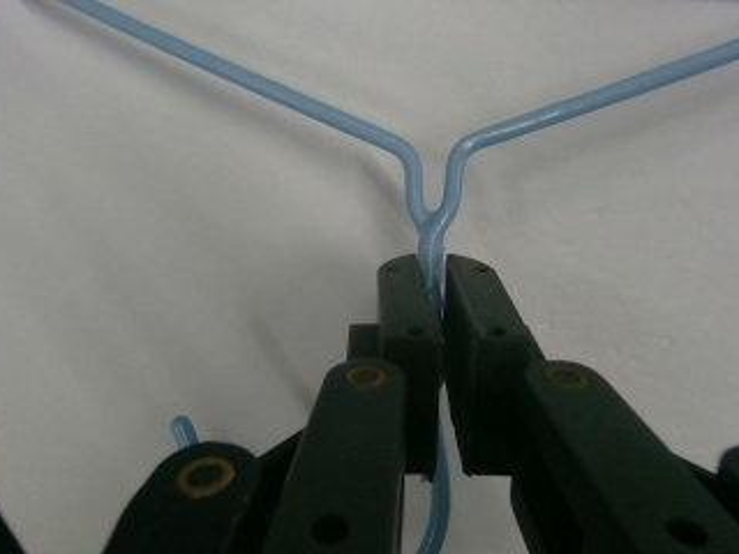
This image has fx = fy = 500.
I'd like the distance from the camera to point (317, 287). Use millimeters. Maybe 142 mm.
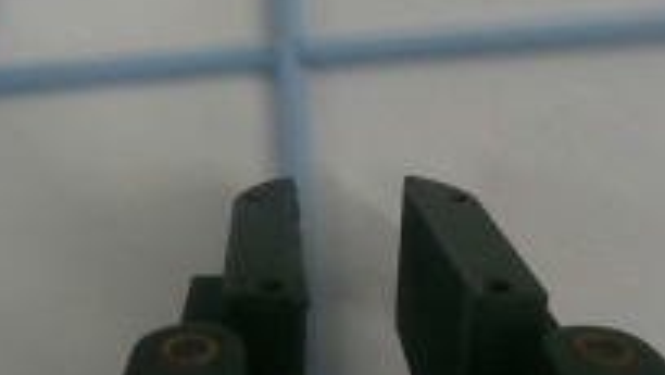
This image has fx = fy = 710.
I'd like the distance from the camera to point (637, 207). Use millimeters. Maybe 128 mm.
